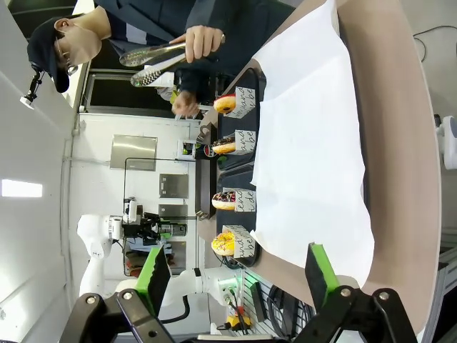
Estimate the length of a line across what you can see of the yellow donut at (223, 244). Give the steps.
Physical span ≈ 5.6 cm
Opposite edges: (223, 233), (223, 255)
Span in pixels = 255 - 233 = 22 px
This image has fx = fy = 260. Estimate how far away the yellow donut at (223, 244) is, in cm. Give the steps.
Depth = focal length × physical span / span in pixels = 260 × 5.6 / 22 = 66.2 cm
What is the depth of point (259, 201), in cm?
52.3
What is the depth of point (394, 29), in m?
0.235
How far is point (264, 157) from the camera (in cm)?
51.7
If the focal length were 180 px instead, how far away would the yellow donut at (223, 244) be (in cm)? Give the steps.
Depth = focal length × physical span / span in pixels = 180 × 5.6 / 22 = 45.8 cm
